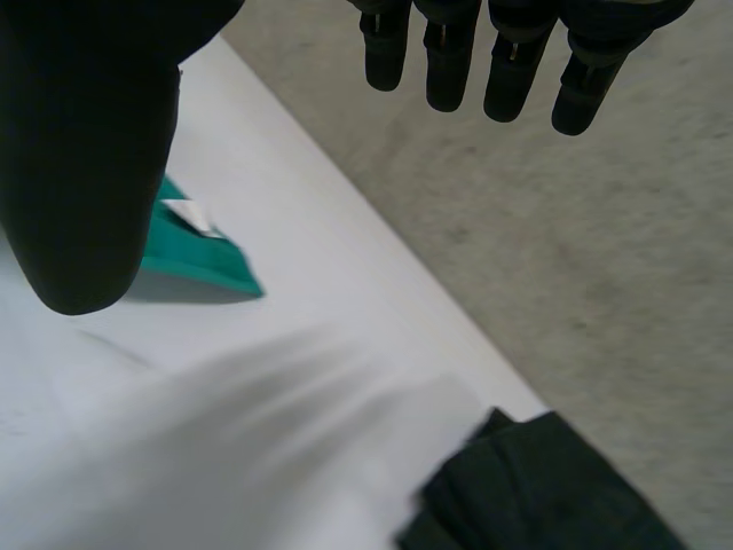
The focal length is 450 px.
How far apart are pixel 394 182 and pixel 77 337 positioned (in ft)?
1.797

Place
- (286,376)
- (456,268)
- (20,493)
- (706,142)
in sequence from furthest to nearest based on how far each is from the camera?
(456,268) > (706,142) > (286,376) > (20,493)

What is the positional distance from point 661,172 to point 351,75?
0.467 meters

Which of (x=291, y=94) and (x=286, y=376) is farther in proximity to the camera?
(x=291, y=94)

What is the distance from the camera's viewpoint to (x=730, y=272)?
1.692ft

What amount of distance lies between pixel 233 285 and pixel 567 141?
0.483m

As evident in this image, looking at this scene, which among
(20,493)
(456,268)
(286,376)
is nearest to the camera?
(20,493)

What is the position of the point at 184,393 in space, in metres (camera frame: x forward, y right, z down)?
(0.241, -0.095, 0.066)

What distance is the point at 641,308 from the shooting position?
56.0 centimetres

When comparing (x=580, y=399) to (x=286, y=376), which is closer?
(x=286, y=376)

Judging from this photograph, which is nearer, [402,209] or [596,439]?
[596,439]

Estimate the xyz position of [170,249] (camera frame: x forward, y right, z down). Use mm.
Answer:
(281, -120, -14)

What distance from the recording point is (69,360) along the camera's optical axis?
21.1cm

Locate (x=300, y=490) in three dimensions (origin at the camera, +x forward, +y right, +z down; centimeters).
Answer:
(24.7, -3.4, 12.1)

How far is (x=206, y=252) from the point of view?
0.990 feet

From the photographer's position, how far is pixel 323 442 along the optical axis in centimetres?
28.3

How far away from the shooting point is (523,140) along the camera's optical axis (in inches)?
24.06

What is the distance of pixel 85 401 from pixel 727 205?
0.641 meters

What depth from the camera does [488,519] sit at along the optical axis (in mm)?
248

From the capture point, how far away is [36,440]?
0.179 m

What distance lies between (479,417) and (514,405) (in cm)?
11.4

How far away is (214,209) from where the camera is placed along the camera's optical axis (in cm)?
39.0

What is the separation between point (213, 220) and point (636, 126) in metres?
0.510
